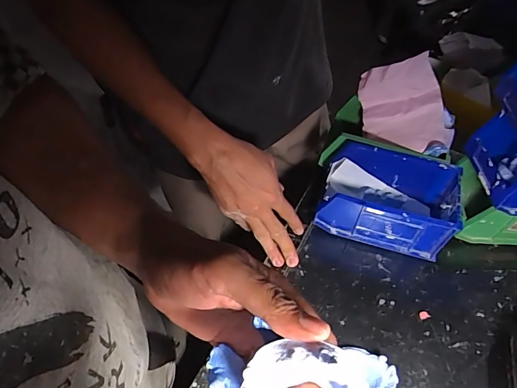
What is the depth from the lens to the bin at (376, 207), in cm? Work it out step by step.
Opposite edges: (325, 183), (461, 216)
True size parallel to the image plane ≈ 18.9 cm
Size in the image = √((461 - 325)² + (216 - 183)²) = 140 px
Focal length ≈ 390 px
Depth = focal length · true size / size in the image = 390 · 18.9 / 140 = 52.6 cm
